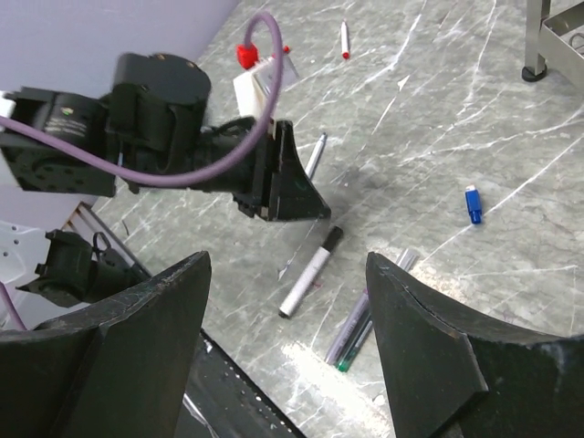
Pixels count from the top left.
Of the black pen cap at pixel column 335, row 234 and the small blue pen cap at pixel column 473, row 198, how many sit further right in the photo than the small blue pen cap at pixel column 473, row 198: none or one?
None
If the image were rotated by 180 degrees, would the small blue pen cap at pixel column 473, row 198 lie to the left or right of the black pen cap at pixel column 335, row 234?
Left
